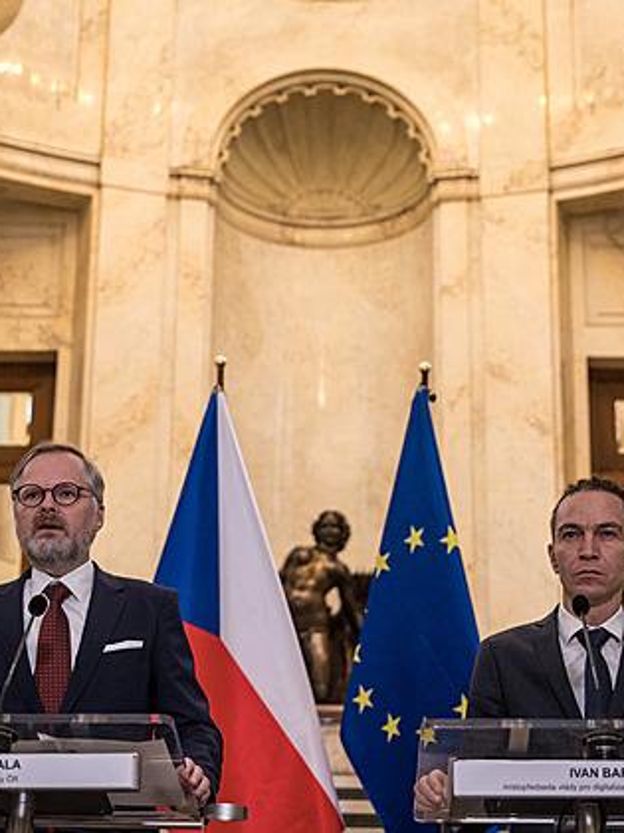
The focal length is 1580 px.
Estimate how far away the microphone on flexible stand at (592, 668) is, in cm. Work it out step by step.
Endpoints: (578, 595), (597, 717)
True size ≈ 22.3 cm
Size in pixels = √((597 − 578)² + (717 − 595)²) = 123 px
Distance from the camera = focal length × true size / size in pixels = 1580 × 22.3 / 123 = 286.5 cm
